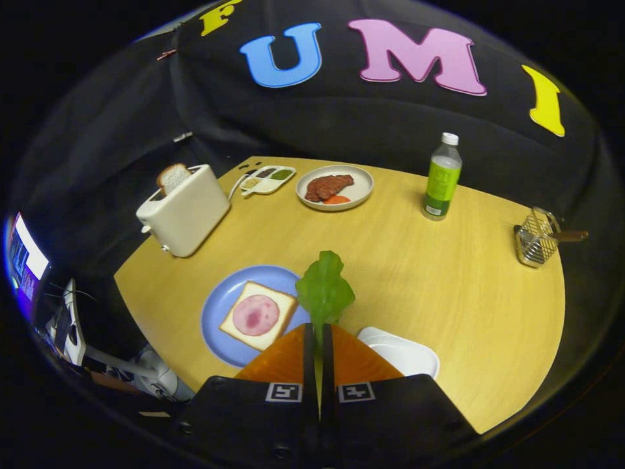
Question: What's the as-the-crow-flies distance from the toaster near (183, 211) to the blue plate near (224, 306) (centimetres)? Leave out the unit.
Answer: 26.1

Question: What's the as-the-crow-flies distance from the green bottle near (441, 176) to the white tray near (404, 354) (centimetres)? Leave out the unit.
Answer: 34.4

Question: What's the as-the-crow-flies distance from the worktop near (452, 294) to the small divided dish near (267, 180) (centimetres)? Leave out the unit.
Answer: 59.1

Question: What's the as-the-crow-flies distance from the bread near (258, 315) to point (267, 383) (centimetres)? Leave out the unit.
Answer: 24.7

